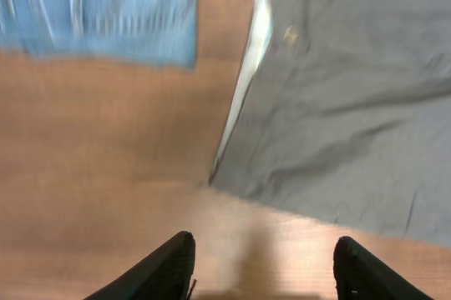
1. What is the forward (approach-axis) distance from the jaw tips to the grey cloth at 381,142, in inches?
Still 10.5in.
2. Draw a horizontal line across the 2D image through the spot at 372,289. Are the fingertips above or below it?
In the 2D image, the fingertips are above the spot at 372,289.
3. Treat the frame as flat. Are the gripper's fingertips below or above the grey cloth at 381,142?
In the frame, the gripper's fingertips are below the grey cloth at 381,142.
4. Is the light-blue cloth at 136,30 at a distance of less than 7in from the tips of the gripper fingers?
nope
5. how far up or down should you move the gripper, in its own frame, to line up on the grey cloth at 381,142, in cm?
You'd move 8.0cm down.
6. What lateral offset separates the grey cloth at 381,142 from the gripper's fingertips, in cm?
Something like 15.7cm right.
